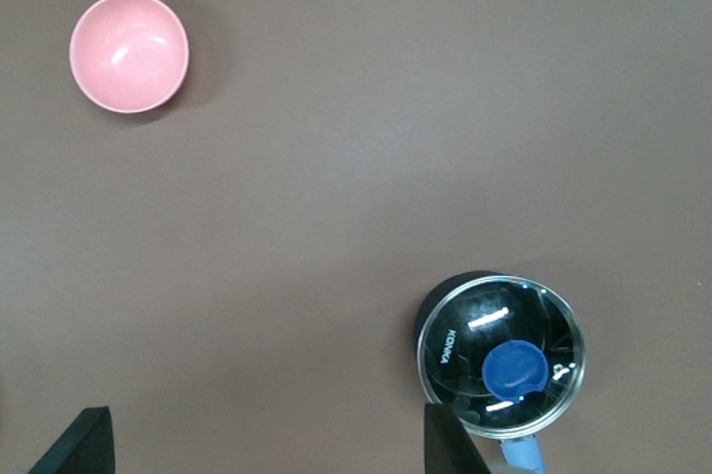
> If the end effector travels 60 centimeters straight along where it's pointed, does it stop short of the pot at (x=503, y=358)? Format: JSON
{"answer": false}
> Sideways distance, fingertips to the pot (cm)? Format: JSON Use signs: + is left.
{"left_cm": -20.5}
